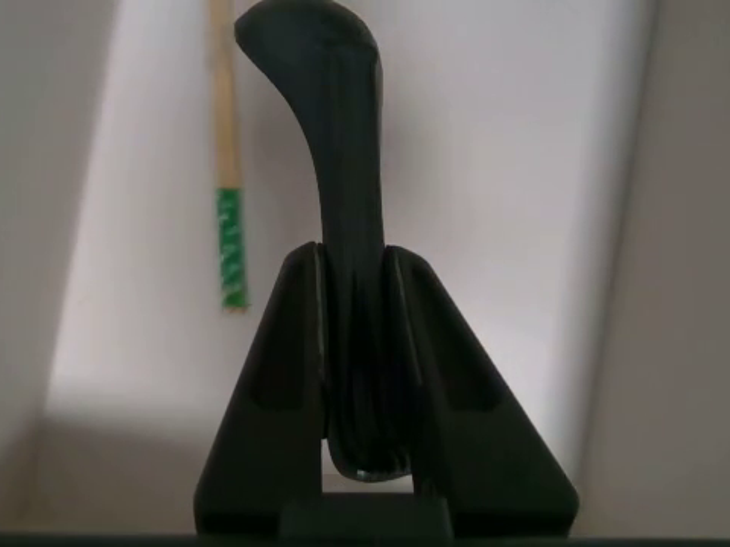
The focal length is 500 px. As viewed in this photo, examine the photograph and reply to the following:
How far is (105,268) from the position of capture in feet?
0.980

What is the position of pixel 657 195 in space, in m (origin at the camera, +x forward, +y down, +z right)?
(0.281, -0.042, 0.156)

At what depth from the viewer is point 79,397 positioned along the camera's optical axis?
30.1 cm

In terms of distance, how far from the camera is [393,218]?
1.006 ft

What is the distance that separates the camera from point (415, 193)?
1.014 feet

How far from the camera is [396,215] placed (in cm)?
30.7

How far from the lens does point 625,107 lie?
0.307 metres

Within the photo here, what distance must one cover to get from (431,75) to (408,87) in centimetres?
1.5

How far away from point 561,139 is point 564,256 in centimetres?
7.1

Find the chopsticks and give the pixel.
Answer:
(227, 167)

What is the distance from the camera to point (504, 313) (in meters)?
0.312

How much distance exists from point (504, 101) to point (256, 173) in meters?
0.156

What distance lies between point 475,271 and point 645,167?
0.357 feet

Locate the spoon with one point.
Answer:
[318, 91]

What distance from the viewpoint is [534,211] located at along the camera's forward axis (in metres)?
0.313

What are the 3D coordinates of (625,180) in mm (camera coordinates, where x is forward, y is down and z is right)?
(310, -56, 154)
